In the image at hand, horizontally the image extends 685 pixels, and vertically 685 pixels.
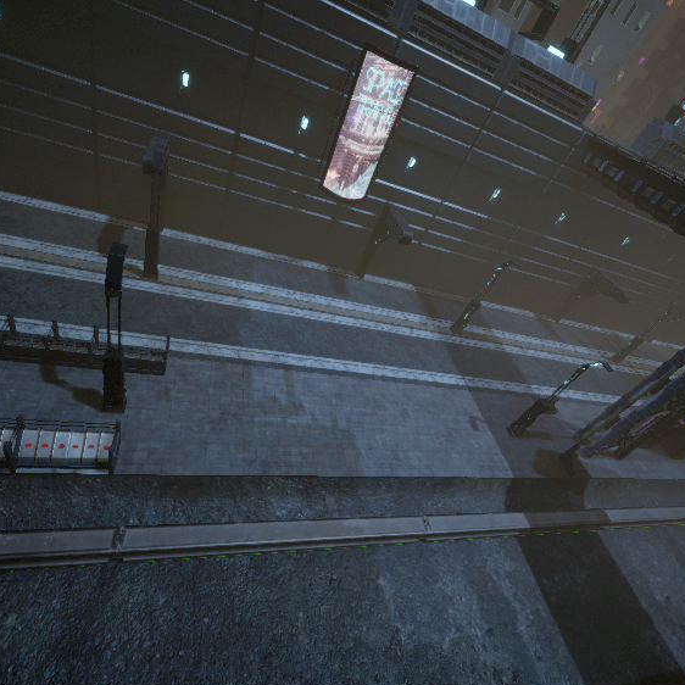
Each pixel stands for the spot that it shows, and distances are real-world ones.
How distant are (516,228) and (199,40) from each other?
20.4 meters

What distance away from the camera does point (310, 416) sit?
1557 centimetres

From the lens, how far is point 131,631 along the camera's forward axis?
386 inches

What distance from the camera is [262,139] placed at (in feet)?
64.4

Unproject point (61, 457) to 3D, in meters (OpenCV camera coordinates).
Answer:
(-7.85, 3.23, 10.91)

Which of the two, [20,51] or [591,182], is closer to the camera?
[20,51]

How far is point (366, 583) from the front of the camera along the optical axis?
12.7 meters

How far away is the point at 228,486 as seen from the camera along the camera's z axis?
12704 mm

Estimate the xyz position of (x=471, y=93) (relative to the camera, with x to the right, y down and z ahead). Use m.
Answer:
(6.41, -12.39, 19.65)

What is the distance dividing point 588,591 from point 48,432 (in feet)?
66.1

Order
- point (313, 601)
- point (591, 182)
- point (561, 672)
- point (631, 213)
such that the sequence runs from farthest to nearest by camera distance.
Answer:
point (631, 213) → point (591, 182) → point (561, 672) → point (313, 601)

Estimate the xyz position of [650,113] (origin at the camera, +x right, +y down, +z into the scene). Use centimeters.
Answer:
(3606, -2672, 4597)

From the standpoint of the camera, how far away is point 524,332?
2843 centimetres

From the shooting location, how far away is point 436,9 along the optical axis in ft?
57.4

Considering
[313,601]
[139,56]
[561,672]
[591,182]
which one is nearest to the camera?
[313,601]

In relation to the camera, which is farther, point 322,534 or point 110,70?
point 110,70

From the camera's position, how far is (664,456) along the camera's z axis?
22.9 m

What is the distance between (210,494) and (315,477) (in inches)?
138

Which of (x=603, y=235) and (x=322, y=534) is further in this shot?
(x=603, y=235)

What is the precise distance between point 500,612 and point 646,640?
664 centimetres

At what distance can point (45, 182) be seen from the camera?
19147 mm

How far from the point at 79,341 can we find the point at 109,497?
19.8 feet

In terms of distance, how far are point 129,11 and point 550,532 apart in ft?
89.6
